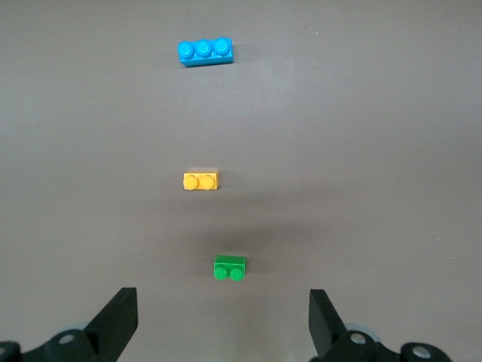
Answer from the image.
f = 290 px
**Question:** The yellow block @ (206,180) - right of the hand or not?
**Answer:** no

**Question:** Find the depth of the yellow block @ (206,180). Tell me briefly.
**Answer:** The depth of the yellow block @ (206,180) is 54.9 cm.

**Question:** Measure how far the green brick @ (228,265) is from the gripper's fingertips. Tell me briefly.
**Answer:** The green brick @ (228,265) sits 43.2 cm from the gripper's fingertips.

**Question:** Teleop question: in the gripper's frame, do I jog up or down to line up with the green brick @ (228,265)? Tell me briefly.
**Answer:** It's down in the gripper's frame.

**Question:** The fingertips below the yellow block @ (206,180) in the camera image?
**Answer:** Yes.

